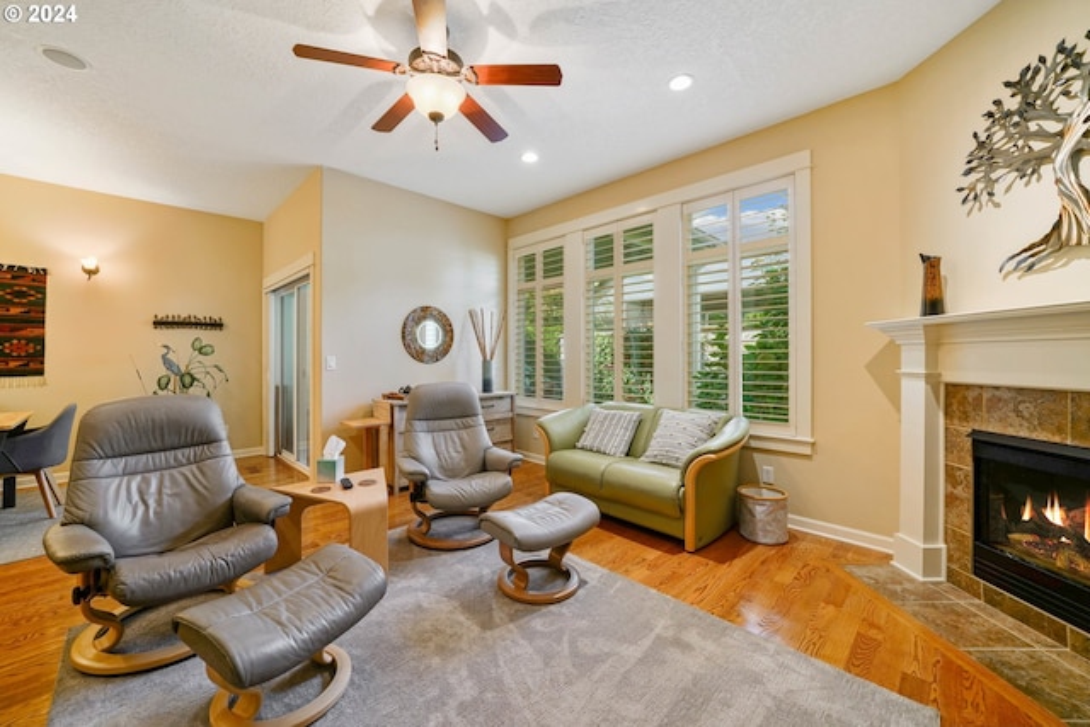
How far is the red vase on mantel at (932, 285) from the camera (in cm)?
240.6
